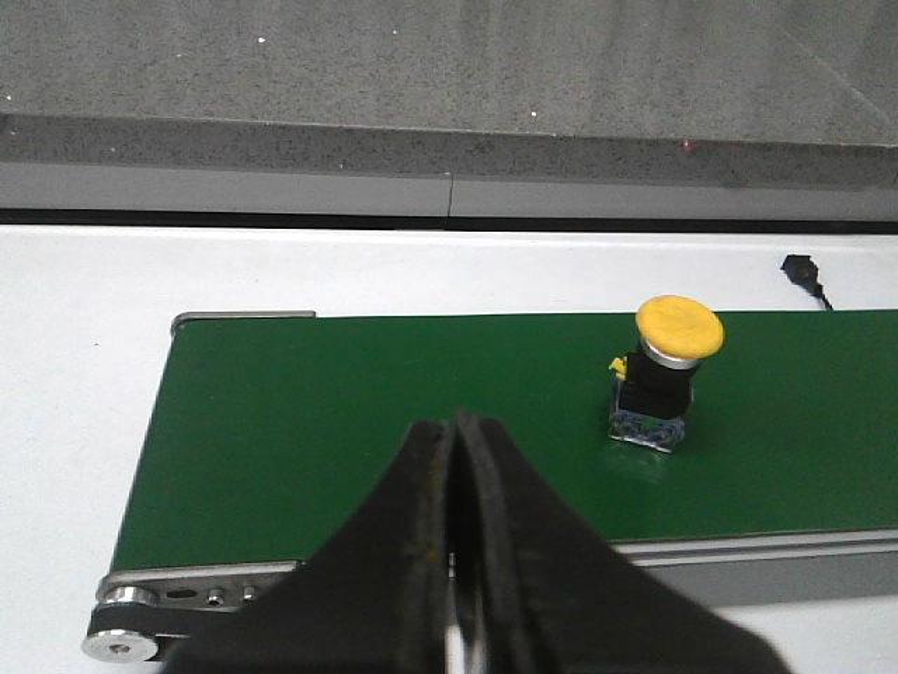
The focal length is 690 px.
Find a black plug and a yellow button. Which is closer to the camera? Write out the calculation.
Black plug: at (800, 267), depth ~ 58.1 cm
Yellow button: at (678, 326), depth ~ 31.4 cm
Depths: 31.4 < 58.1
Answer: yellow button
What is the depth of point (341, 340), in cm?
38.8
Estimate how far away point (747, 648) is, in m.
0.052
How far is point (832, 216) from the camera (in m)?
0.616
